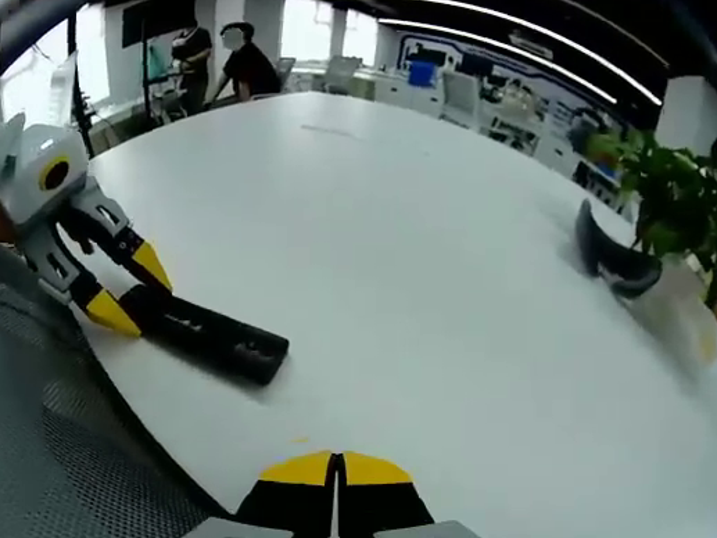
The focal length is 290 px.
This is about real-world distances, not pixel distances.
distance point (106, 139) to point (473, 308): 101.1in
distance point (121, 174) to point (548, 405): 27.4in
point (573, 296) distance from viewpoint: 11.3in
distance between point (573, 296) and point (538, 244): 3.8in
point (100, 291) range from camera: 5.9in
